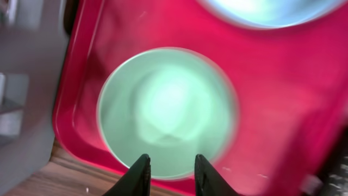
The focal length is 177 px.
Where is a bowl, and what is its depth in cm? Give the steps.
Location: (165, 111)
Edges: (126, 166), (205, 61)
Apparent span = sqrt((205 - 126)**2 + (166 - 61)**2) = 131 px
Actual span ~ 14.2 cm
Depth = focal length * actual span / apparent span = 177 * 14.2 / 131 = 19.2 cm
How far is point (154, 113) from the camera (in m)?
0.209
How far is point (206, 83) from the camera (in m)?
0.204
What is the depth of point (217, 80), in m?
0.204
